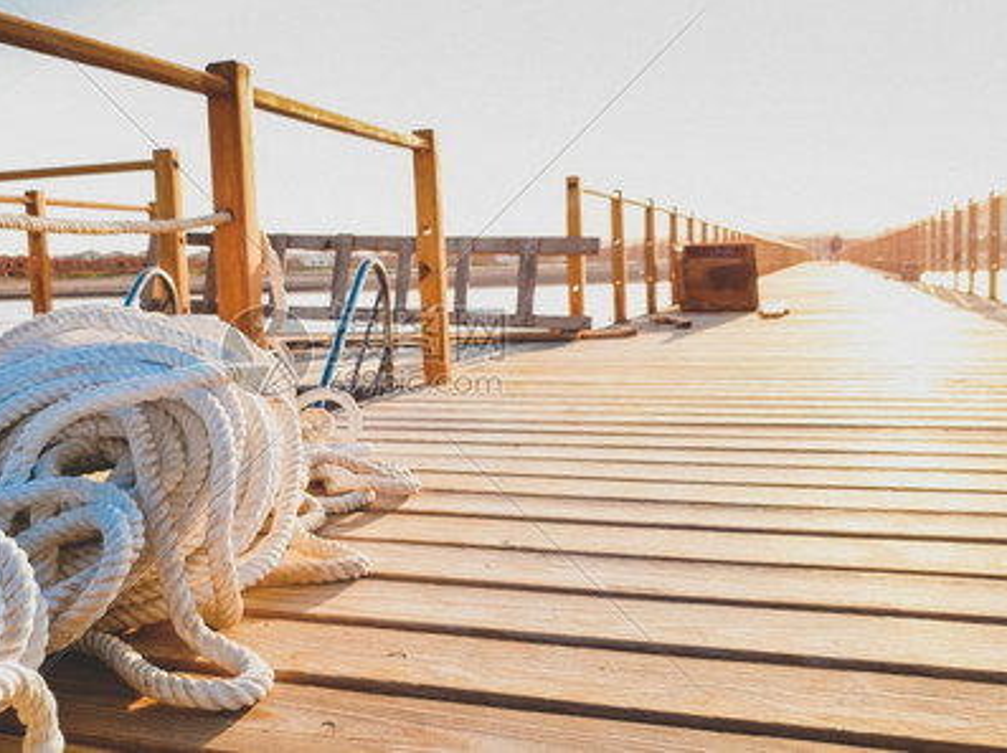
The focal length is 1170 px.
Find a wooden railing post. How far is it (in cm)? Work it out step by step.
Position in the image: (237, 201)
Edge pixels: (227, 62), (249, 338)
Size in pixels = sqrt((249 - 227)^2 + (338 - 62)^2) = 277 px
True size: about 77.5 cm
Distance = focal length * true size / size in pixels = 1170 * 77.5 / 277 = 327.3 cm
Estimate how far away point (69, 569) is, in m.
2.176
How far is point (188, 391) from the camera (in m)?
2.261
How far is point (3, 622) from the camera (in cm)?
195.5
